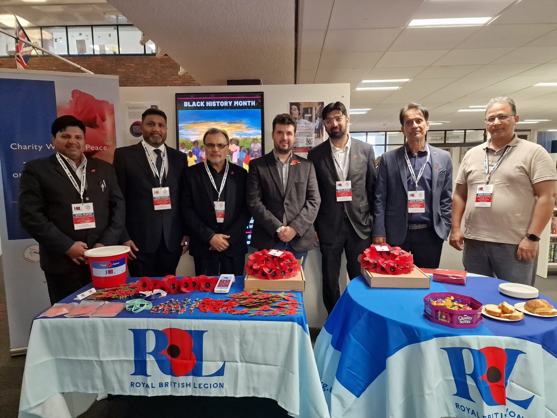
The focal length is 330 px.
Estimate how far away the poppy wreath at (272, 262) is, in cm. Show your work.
Edge pixels: (245, 265), (300, 265)
True size ~ 31.2 cm
Size in pixels = 300 - 245 = 55 px
Depth = focal length * true size / size in pixels = 330 * 31.2 / 55 = 187.2 cm
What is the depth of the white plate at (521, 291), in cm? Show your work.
Edge pixels: (498, 287), (538, 294)
True size ~ 19.9 cm
Size in pixels = sqrt((538 - 498)**2 + (294 - 287)**2) = 41 px
Depth = focal length * true size / size in pixels = 330 * 19.9 / 41 = 160.2 cm
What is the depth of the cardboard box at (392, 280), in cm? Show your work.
Edge pixels: (363, 277), (430, 277)
True size ~ 35.3 cm
Size in pixels = 430 - 363 = 67 px
Depth = focal length * true size / size in pixels = 330 * 35.3 / 67 = 173.9 cm
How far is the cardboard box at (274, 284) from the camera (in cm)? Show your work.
Edge pixels: (244, 278), (305, 278)
True size ~ 32.7 cm
Size in pixels = 305 - 244 = 61 px
Depth = focal length * true size / size in pixels = 330 * 32.7 / 61 = 176.9 cm
